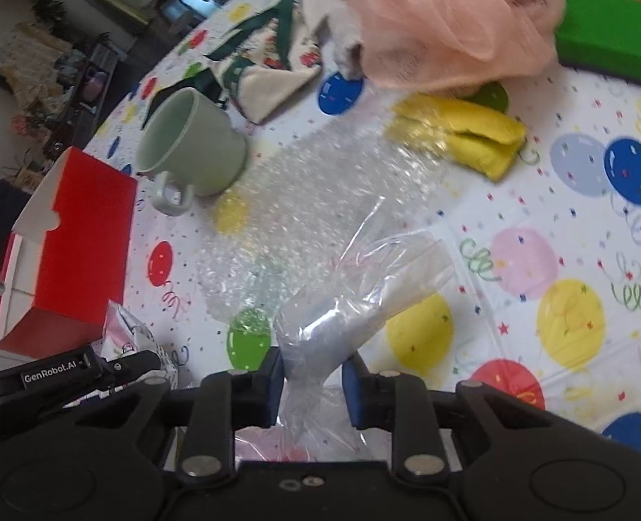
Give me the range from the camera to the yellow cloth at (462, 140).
Roughly 20.5cm from the viewpoint.
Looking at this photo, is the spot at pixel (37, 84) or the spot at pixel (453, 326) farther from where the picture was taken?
The spot at pixel (37, 84), I'd say.
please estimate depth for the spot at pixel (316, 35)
Around 32.7cm.
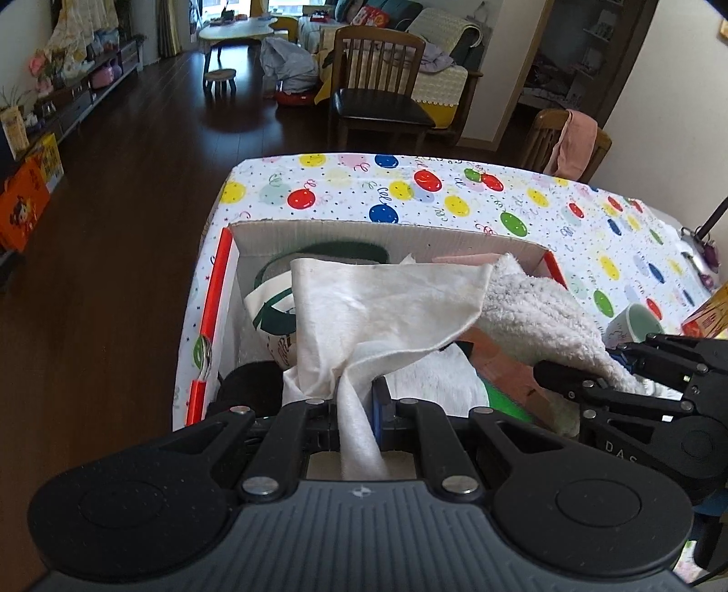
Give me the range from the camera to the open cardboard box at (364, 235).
Roughly 25.7cm from the viewpoint.
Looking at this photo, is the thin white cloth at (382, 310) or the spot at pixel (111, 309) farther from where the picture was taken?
The spot at pixel (111, 309), I'd say.
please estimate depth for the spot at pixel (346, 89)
Around 141.7cm.
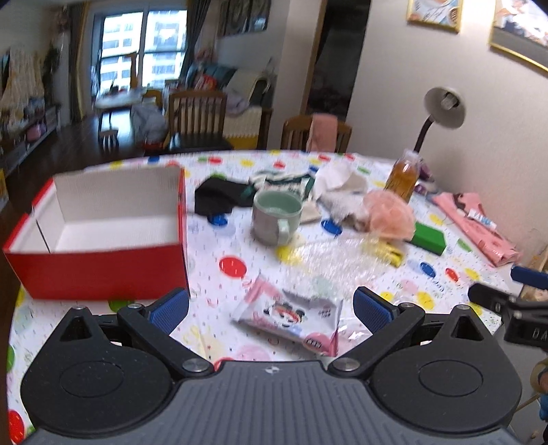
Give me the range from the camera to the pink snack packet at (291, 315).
Roughly 31.2cm from the viewpoint.
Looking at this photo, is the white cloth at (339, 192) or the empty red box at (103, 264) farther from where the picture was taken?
The white cloth, I'd say.
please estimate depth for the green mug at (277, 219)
Around 41.1cm.
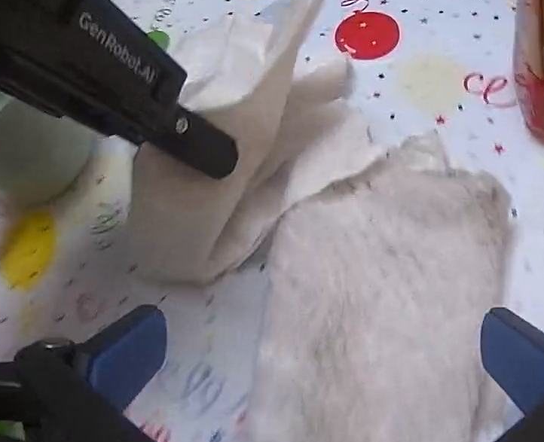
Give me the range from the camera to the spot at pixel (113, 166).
Roughly 30.4cm from the viewpoint.
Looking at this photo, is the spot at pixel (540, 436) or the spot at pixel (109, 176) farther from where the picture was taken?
The spot at pixel (109, 176), I'd say.
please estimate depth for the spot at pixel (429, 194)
Around 19.6cm.
